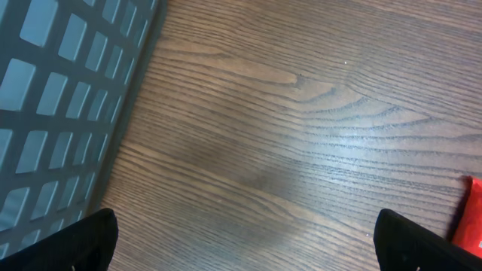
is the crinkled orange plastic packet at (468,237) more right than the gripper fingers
yes
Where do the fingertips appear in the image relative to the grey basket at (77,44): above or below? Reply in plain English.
The fingertips appear below the grey basket at (77,44) in the image.
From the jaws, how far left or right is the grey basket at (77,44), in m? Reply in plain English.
The side-to-side move that centers the gripper on the grey basket at (77,44) is 0.099 m left.
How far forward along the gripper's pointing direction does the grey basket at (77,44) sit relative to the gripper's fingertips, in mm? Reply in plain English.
The approach depth from the fingertips to the grey basket at (77,44) is about 85 mm.
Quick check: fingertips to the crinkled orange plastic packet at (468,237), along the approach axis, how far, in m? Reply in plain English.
The forward distance from the fingertips along the gripper's axis to the crinkled orange plastic packet at (468,237) is 0.079 m.
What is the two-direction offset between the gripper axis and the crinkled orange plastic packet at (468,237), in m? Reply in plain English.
Aligning the claw with the crinkled orange plastic packet at (468,237) in gripper coordinates takes 0.195 m right and 0.098 m down.
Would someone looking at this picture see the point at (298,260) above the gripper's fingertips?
No.
